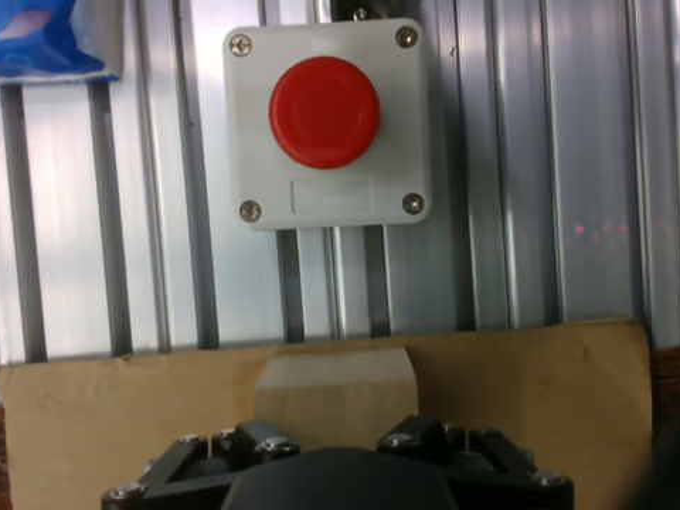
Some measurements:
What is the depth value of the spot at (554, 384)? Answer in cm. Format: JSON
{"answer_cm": 28.7}
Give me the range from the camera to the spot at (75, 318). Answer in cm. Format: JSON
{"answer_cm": 29.6}
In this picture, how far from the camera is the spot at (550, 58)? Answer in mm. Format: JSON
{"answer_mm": 285}
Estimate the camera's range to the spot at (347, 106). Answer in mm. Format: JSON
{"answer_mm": 191}
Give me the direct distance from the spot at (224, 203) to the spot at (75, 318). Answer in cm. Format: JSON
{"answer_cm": 8.6}
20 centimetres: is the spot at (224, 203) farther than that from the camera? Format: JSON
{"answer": true}
